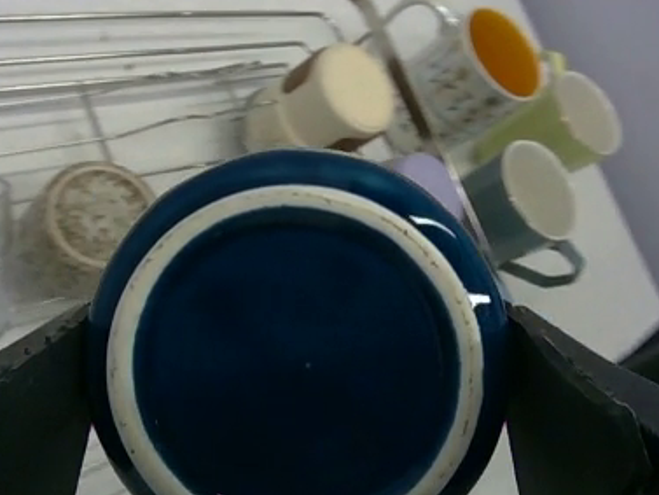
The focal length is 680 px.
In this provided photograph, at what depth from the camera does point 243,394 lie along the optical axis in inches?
5.07

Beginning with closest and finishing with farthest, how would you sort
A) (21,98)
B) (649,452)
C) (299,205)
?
(649,452) → (299,205) → (21,98)

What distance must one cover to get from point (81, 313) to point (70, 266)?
0.227 meters

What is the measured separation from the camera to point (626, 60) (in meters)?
0.799

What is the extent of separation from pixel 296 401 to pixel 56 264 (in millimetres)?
261

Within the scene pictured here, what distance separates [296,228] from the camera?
0.124m

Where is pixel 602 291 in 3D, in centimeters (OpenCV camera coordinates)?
(28.8, 4.6, 71.6)

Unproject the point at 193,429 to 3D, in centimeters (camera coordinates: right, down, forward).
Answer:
(-2.6, 3.4, 12.9)

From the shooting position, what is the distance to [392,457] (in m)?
0.128

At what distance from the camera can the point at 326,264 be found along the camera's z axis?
0.126m

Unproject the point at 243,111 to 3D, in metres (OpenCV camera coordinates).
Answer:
(-0.066, -0.105, 0.525)

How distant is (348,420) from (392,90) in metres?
0.373

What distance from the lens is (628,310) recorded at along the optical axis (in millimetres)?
732

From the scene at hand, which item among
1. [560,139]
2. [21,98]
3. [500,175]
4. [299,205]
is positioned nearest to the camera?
[299,205]

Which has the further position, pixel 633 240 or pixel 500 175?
pixel 633 240

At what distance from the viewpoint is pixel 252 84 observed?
21.45 inches

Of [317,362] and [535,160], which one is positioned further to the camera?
[535,160]

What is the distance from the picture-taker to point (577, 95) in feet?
1.992

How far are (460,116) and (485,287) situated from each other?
44.3 centimetres

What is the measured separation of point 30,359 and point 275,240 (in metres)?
0.045

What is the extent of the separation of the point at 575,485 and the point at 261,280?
0.063 metres

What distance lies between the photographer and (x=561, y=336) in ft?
0.395

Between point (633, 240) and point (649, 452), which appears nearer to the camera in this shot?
point (649, 452)
